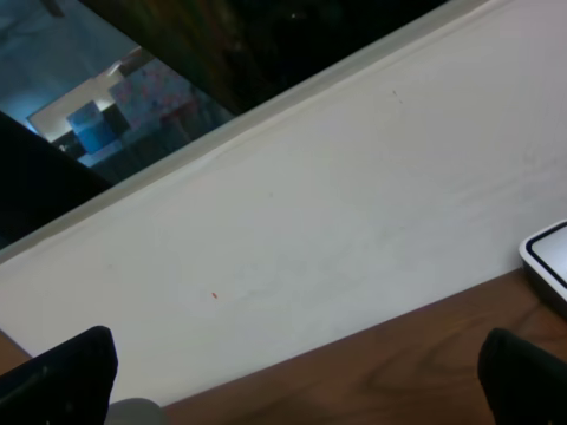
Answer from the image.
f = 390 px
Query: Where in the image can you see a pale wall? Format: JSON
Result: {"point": [363, 213]}
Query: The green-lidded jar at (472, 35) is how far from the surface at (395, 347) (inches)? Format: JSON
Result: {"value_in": null}
